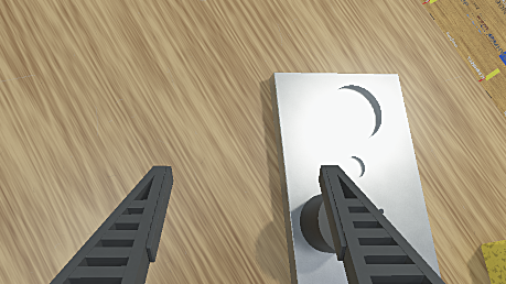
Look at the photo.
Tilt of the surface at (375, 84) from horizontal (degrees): 0
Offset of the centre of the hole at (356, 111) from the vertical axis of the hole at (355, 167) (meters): 0.049
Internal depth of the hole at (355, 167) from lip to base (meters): 0.004
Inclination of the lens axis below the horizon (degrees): 70
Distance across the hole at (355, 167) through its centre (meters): 0.018
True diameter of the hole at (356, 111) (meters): 0.050
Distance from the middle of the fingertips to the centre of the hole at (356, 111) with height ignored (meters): 0.153
